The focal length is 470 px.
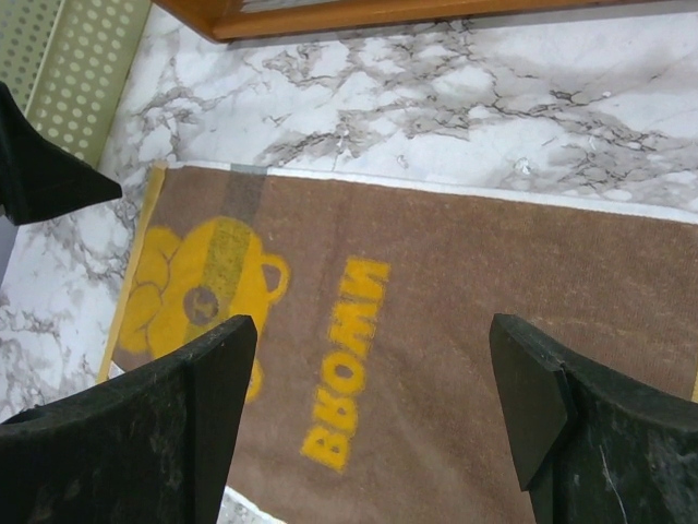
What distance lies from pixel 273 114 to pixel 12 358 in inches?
18.29

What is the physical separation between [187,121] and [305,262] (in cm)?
23.1

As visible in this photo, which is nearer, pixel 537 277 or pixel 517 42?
pixel 537 277

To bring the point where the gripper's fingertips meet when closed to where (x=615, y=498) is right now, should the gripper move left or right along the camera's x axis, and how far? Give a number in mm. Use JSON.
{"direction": "right", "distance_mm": 31}

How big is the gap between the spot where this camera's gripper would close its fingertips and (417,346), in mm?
154

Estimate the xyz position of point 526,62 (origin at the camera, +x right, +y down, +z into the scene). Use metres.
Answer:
(0.111, -0.125, 0.287)

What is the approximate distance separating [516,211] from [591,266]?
0.054 metres

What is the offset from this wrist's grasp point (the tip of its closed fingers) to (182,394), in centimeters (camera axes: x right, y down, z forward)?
(-4.1, 0.7, -5.0)

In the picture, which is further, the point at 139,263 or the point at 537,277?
the point at 139,263

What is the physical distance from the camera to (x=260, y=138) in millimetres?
421

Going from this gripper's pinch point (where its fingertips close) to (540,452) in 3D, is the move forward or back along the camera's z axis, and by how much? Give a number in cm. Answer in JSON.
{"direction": "back", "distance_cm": 5.0}

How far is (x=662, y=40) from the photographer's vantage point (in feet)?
0.794

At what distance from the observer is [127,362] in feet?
1.542

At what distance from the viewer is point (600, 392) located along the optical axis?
7.9cm

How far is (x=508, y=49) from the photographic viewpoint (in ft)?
0.972

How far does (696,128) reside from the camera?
0.738ft

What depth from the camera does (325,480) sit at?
1.036 feet

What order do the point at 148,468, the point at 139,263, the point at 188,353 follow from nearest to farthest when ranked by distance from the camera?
the point at 148,468 → the point at 188,353 → the point at 139,263

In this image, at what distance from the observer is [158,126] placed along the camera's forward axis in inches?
20.47

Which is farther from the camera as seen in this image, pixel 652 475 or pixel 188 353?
pixel 188 353

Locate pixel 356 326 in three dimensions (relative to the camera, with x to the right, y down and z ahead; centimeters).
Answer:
(0.5, 4.4, 32.5)

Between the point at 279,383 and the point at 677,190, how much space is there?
283mm

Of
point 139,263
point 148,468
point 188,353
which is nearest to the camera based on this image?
point 148,468

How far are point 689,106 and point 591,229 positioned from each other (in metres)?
0.080

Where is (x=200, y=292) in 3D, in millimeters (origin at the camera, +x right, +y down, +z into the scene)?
(-129, 26, 427)

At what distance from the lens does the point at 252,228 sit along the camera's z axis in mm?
403

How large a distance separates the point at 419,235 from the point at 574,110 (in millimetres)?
119
